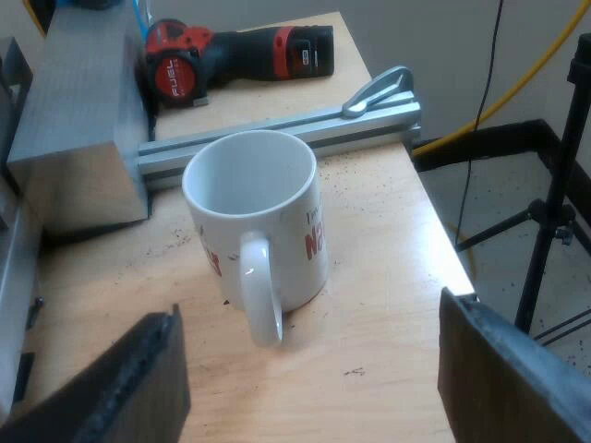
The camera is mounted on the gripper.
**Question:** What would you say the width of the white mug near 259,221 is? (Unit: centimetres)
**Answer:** 7.6

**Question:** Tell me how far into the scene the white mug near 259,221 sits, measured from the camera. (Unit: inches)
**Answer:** 12.3

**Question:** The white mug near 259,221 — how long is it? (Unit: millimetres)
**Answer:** 121

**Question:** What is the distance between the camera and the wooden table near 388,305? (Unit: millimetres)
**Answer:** 372

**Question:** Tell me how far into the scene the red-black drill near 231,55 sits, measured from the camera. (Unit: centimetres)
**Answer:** 56.5

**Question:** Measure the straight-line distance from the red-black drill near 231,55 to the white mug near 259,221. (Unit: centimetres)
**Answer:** 30.9

